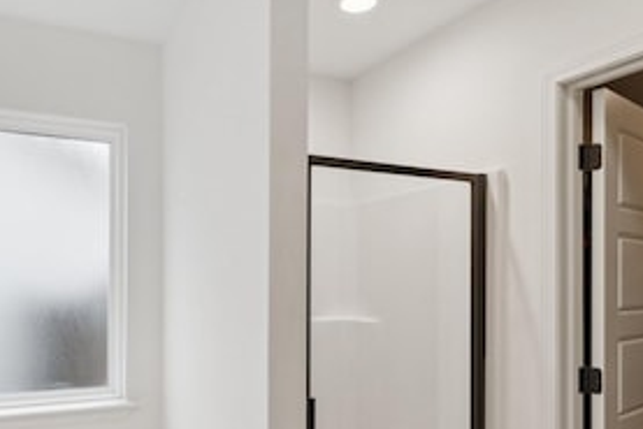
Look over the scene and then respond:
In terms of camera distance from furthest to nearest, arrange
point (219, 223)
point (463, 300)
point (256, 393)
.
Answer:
point (463, 300) → point (219, 223) → point (256, 393)

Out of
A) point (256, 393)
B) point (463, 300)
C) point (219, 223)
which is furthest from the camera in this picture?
point (463, 300)

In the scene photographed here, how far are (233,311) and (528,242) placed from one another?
40.4 inches

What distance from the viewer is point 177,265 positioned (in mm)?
2159

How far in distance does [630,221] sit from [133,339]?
189 centimetres

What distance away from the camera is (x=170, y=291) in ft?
7.34

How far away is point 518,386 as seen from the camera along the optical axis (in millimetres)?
1983

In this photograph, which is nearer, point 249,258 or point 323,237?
point 249,258

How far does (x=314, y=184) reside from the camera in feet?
7.33

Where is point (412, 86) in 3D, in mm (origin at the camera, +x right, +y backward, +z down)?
(348, -2575, -509)

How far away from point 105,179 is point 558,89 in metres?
1.70

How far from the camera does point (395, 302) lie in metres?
2.35

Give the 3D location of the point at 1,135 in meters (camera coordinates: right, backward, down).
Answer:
(-1.28, -2.15, -0.31)

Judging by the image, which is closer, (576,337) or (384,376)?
(576,337)

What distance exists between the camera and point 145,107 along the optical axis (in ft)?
7.87

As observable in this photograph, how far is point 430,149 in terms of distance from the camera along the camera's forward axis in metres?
2.45

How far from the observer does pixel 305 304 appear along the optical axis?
154 centimetres

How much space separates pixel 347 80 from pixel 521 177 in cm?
116

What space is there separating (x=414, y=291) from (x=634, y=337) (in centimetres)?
75

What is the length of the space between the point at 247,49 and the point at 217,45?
25 centimetres

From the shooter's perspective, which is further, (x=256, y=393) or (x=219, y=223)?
(x=219, y=223)

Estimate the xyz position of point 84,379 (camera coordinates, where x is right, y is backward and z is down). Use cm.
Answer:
(-100, -219, 69)

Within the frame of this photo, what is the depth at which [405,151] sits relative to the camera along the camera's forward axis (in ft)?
8.44
